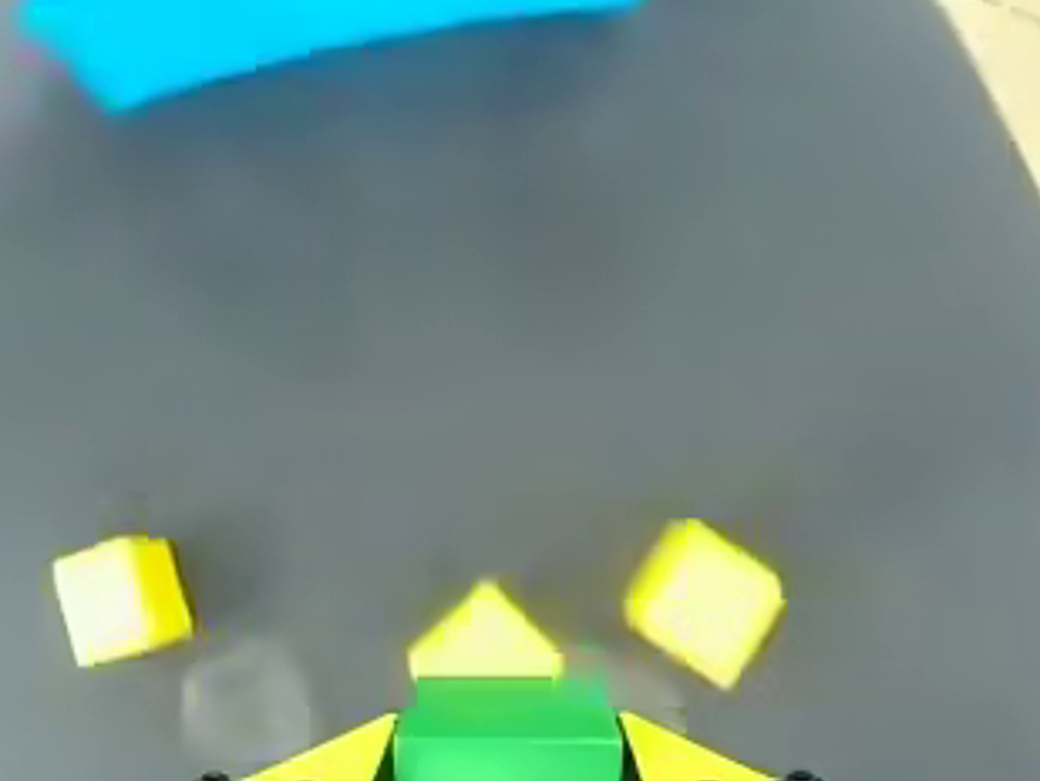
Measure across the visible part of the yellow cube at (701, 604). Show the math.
Actual size ≈ 3.3 cm
Opposite edges: (668, 655), (739, 548)
Size in pixels = √((739 − 668)² + (655 − 548)²) = 128 px
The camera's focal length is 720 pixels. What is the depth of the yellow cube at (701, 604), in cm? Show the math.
Depth = focal length × actual size ÷ size in pixels = 720 × 3.3 ÷ 128 = 18.6 cm
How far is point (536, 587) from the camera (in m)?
0.205
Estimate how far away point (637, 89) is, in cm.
22.6
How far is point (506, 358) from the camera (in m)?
0.214
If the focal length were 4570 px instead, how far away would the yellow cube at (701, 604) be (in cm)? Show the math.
Depth = focal length × actual size ÷ size in pixels = 4570 × 3.3 ÷ 128 = 117.8 cm
